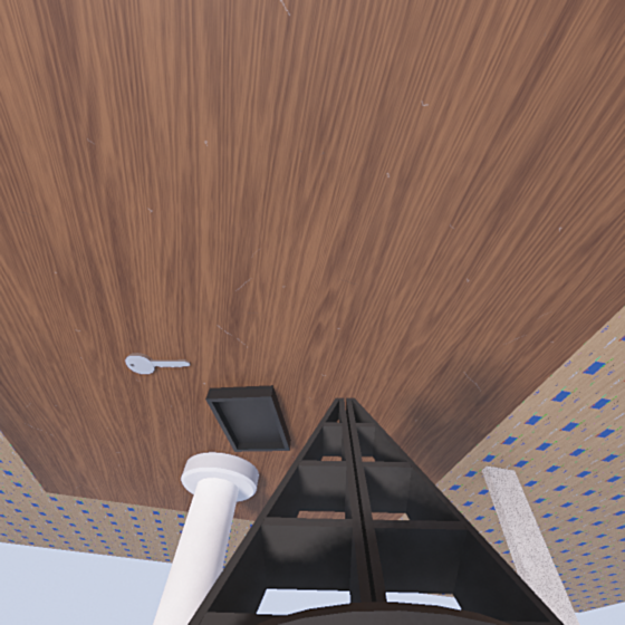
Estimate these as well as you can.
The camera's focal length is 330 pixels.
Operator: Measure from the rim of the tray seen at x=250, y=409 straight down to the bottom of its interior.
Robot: about 0.8 cm
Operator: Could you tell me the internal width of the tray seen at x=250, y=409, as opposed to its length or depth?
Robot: about 5.2 cm
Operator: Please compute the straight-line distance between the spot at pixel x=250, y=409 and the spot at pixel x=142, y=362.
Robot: about 10.5 cm
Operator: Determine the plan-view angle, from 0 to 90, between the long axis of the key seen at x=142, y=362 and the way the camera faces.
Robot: about 74°
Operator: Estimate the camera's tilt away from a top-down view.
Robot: about 39°
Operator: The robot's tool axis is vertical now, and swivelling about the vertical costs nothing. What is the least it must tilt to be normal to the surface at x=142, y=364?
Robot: about 1°
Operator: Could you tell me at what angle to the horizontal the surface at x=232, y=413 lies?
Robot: about 0°
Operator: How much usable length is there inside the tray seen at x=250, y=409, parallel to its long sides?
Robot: about 8.4 cm
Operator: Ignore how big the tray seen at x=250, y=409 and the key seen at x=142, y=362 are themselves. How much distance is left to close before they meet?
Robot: about 3.5 cm
